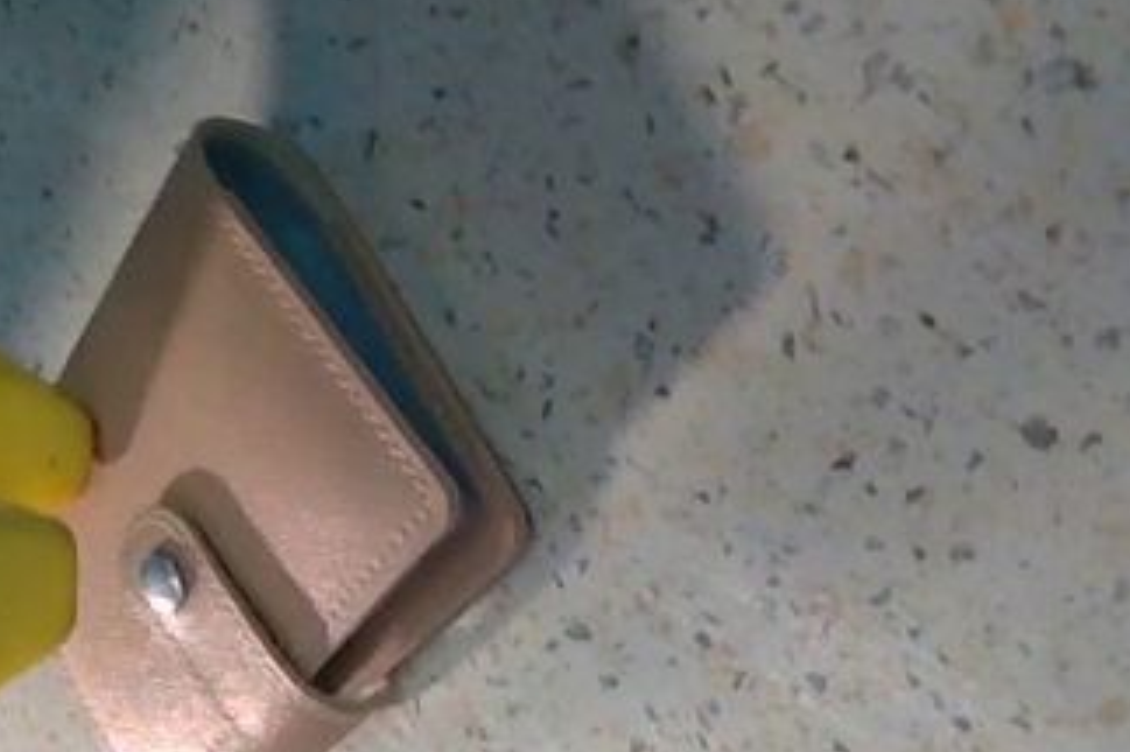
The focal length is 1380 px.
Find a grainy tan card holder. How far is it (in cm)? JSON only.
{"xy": [295, 508], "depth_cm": 19.7}
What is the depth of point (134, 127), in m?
0.238
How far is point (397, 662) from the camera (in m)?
0.201
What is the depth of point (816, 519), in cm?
16.5
